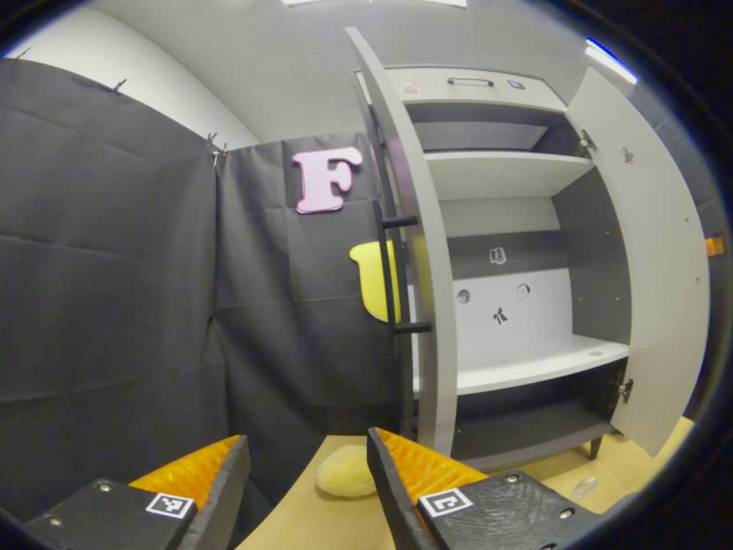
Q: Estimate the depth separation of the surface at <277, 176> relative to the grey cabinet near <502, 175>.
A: 0.560 m
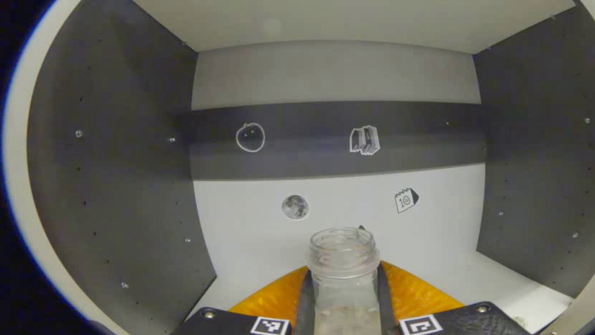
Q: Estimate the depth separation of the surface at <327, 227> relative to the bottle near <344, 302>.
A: 0.265 m
